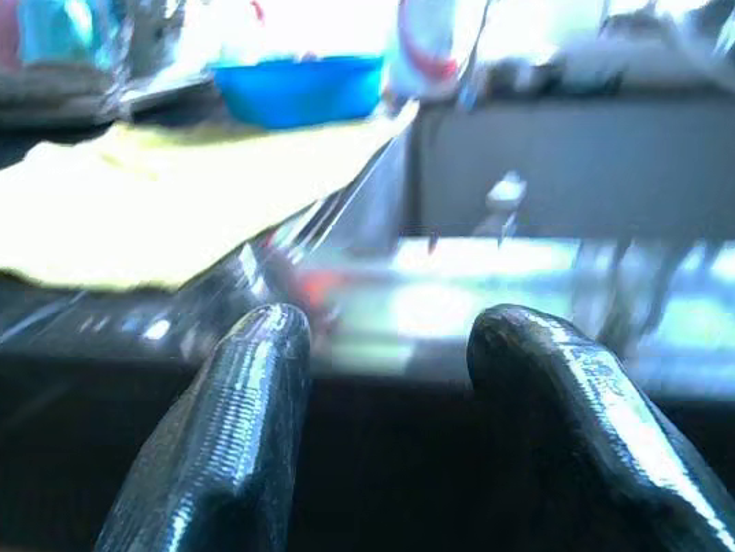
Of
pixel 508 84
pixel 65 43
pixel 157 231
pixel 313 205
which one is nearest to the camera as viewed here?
pixel 157 231

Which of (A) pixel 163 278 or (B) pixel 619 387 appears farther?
(A) pixel 163 278

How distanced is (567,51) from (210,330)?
54.8cm

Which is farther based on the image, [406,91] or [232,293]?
[406,91]

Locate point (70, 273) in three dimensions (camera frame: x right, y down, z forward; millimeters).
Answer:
(-121, -1, 225)

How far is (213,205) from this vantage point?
0.302 meters

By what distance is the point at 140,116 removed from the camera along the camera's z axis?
1.865 ft

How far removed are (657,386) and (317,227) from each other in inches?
6.73

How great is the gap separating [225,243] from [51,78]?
0.396m

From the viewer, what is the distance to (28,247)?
0.255m

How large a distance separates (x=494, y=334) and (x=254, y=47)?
634 millimetres

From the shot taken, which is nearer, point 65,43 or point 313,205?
point 313,205

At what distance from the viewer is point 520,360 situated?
3.13 inches

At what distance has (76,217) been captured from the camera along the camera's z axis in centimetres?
29.8

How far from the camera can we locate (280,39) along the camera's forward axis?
2.058 ft

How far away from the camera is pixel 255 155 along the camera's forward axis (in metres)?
0.403

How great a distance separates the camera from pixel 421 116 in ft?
1.770

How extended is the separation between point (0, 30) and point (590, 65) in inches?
22.70

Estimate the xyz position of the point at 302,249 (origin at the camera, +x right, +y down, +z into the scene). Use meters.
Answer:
(-0.029, -0.012, 0.247)

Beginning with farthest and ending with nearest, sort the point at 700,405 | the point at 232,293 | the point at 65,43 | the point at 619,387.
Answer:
the point at 65,43 → the point at 232,293 → the point at 700,405 → the point at 619,387

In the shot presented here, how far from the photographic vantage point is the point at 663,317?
173 millimetres

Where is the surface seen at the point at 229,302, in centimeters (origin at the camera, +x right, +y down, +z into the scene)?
(-5.0, 1.0, 20.1)
